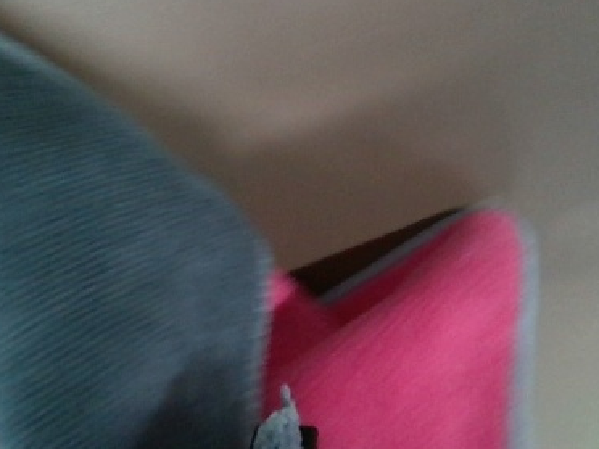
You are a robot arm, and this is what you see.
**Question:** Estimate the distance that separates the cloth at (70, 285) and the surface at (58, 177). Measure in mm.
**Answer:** 30

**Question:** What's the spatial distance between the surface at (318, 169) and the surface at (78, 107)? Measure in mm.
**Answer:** 76

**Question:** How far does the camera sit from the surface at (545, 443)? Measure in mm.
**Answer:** 318

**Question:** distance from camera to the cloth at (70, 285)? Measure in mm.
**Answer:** 160

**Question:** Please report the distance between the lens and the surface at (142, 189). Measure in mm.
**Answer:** 177

